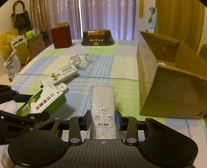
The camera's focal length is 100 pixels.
The camera sees the tall cardboard box seen at (168, 77) at a depth of 12.4 cm.
When the point at (181, 85) and the point at (154, 123) are compared by distance to the camera, the closer is the point at (154, 123).
The point at (42, 68) has a depth from the camera of 37.6 cm.
Of the point at (124, 11) and the point at (66, 119), the one in front from the camera's view is the point at (66, 119).
Relative to the camera, the point at (129, 12) sits at a depth of 100.2 cm.
